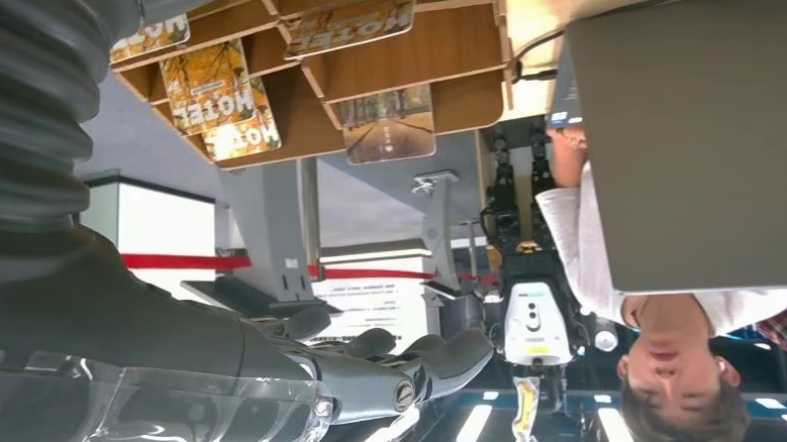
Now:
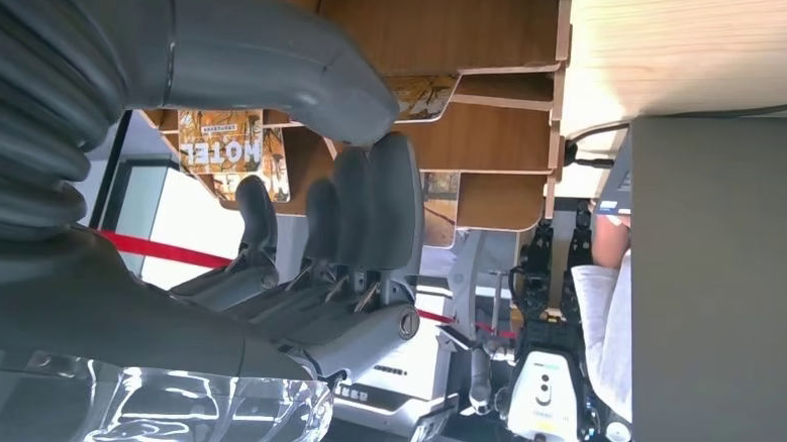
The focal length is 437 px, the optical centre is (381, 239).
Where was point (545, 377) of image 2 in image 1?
[531, 305]
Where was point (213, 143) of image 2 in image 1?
[205, 102]
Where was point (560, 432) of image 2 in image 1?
[554, 352]
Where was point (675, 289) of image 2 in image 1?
[626, 160]
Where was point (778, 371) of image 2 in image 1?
[716, 205]
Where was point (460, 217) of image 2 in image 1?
[436, 125]
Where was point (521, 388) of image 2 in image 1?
[512, 319]
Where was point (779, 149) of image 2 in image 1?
[692, 26]
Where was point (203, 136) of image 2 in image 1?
[194, 98]
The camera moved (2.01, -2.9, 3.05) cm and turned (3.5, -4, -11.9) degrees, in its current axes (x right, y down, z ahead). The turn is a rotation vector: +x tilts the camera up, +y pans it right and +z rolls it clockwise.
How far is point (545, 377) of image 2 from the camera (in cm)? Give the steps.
Same point in image 1: (531, 305)
Lens distortion: small
With the camera's turn undone = (531, 305) rotated by (-3.5, 4, 11.9) degrees = (548, 369)
Parallax in y = 369 - 377 = -8 px, too small to triangulate
Depth by eye ~ 187.1 cm
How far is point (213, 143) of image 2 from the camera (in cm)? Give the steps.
Same point in image 1: (205, 102)
Lens distortion: small
With the camera's turn undone = (205, 102) rotated by (-3.5, 4, 11.9) degrees = (270, 105)
Parallax in x = 270 - 213 = 57 px
Pixels from centre = 270 - 381 = -111 px
Depth = (focal length * move right - pixels from centre * move ahead) / parallax = (437 * 2.01 - (-111) * 3.05) / 57 = (878.37 - (-338.55)) / 57 = 1216.92 / 57 = 21.3 cm
